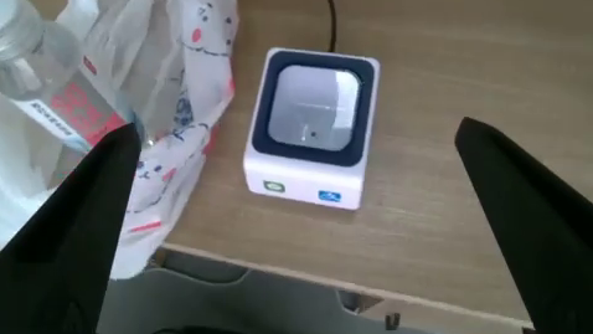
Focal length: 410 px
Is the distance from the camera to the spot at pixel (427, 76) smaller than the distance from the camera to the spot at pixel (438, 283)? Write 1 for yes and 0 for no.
0
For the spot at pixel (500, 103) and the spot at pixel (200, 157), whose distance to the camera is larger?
the spot at pixel (500, 103)
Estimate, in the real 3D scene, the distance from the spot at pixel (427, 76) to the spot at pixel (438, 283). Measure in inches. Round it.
8 in
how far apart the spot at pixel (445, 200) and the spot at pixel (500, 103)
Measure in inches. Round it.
5 in
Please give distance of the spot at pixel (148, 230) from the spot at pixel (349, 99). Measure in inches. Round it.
8 in
